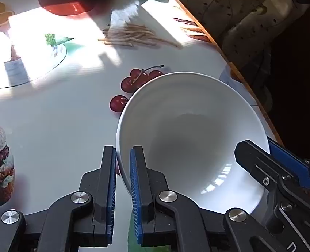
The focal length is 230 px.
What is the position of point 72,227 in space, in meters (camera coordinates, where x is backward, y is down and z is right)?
(-0.068, 0.036, -0.027)

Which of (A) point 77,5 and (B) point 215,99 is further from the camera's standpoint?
(A) point 77,5

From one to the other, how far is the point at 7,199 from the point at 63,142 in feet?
0.227

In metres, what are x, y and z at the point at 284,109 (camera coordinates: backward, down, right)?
(-0.767, -0.045, 0.506)

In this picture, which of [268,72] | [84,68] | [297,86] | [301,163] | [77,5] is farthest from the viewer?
[297,86]

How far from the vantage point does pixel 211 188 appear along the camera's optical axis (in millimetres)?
166

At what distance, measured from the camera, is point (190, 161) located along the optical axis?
0.173 m

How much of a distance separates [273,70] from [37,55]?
2.554 ft

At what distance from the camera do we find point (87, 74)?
21.0cm

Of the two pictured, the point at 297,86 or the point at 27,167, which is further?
the point at 297,86

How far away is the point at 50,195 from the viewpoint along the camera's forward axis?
0.510 ft

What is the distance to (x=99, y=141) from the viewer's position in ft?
0.608

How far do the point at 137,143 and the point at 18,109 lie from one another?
116 millimetres

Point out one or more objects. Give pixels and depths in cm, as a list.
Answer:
- bowl (189, 139): 17.4 cm

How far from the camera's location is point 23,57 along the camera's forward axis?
0.648 feet

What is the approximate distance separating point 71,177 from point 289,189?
15.3 cm

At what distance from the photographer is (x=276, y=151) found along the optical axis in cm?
15.3

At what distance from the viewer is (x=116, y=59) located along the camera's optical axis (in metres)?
0.228
